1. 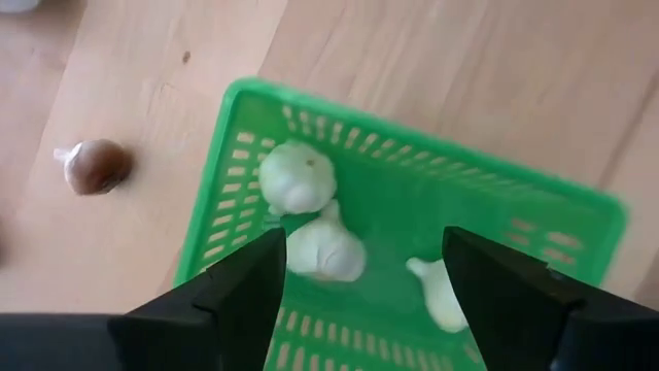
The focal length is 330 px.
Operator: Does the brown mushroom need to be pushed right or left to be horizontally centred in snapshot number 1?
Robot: right
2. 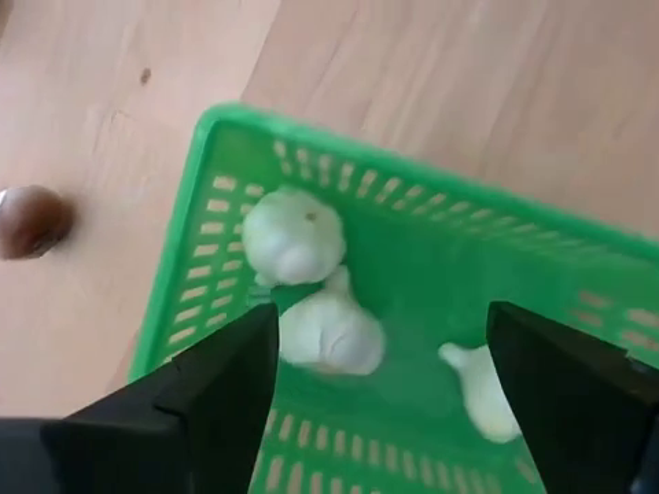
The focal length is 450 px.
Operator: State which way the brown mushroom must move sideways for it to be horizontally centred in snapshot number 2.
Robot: right
